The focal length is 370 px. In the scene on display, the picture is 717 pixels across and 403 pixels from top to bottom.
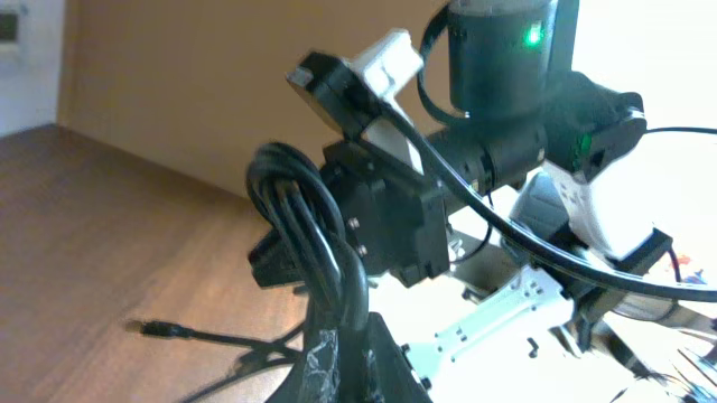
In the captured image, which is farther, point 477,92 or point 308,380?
point 477,92

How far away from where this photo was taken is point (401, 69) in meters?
0.18

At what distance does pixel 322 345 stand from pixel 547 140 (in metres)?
0.24

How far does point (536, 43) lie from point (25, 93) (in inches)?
37.81

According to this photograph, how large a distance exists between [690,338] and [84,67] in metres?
2.17

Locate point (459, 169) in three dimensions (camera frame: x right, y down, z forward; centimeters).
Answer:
(6.1, -2.0, 22.2)

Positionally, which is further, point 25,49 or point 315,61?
point 25,49

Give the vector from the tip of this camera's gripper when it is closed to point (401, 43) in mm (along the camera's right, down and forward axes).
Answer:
(22, -112, 82)

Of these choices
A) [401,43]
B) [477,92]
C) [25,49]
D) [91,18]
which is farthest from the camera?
[91,18]

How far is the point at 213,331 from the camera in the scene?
0.55 m

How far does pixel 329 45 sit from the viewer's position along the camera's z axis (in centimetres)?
77.1

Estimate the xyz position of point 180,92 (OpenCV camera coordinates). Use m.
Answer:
(-0.404, -0.249, 0.819)

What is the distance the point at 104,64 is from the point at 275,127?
39.5 centimetres

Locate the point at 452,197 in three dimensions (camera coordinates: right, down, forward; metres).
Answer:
(0.054, -0.003, 0.212)

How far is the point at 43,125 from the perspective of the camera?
81.1 cm

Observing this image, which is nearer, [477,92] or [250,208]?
[477,92]

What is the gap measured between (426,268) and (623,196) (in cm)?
24.6

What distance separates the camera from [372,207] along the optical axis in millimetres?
201

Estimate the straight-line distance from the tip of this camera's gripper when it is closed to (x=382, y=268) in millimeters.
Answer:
127

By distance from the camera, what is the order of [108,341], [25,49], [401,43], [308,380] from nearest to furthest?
[308,380] → [401,43] → [108,341] → [25,49]

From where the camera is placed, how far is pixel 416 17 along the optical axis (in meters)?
0.74

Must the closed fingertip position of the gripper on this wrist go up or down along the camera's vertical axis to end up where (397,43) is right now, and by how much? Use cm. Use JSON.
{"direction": "up", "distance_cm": 11.1}

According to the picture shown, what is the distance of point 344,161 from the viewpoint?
217 millimetres

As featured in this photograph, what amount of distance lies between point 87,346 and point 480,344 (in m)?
0.47

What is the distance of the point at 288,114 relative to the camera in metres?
0.84

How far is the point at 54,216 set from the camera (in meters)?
0.60

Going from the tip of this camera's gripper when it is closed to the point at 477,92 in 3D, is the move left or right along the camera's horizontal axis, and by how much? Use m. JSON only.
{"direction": "right", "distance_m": 0.072}
